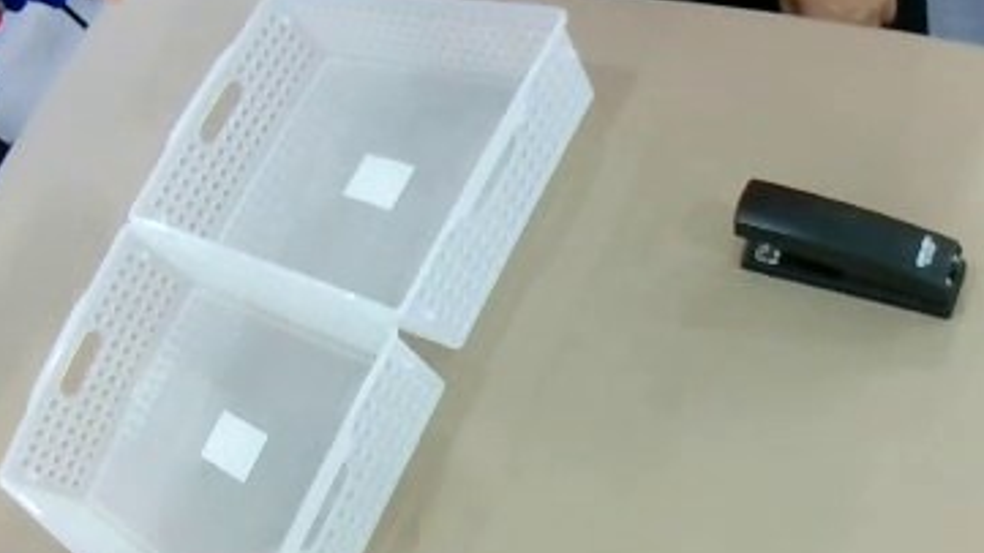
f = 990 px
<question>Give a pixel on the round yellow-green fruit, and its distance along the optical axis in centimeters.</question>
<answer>no round yellow-green fruit in view</answer>
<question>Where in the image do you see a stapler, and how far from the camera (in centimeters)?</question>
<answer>(846,246), 47 cm</answer>
